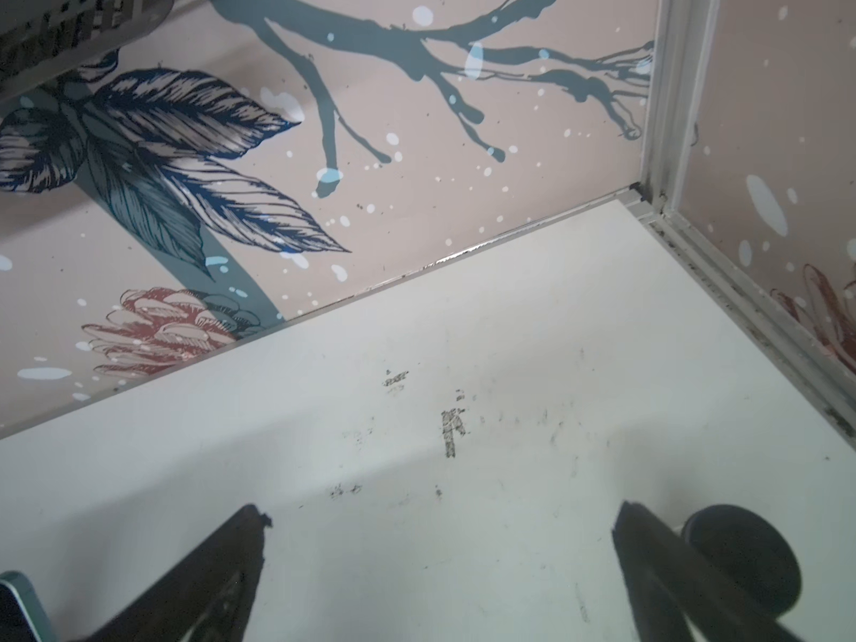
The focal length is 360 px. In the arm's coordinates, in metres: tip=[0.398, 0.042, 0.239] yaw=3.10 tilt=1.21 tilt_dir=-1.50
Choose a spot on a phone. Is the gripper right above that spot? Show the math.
Phone: at (18, 623)
Going straight down, the gripper lands at: (527, 614)
Error right in the image ≈ -0.268 m
Error up in the image ≈ -0.013 m
Image right, in the arm's axes = (cos(yaw), sin(yaw)) = (cos(3.10), sin(3.10)) = (-0.999, 0.042)
Image up, in the arm's axes = (-sin(yaw), cos(yaw)) = (-0.042, -0.999)
Move = error right · image right + error up · image up = -0.268 · (-0.999, 0.042) + (-0.013) · (-0.042, -0.999) = (0.268, 0.002) m
Goal = tip + move = (0.398, 0.042) + (0.268, 0.002) = (0.666, 0.044) m
Distance to move = √(0.268² + 0.002²) = 0.268 m
Lined up (within 0.02 m)? 0.268 ≥ 0.02, so no
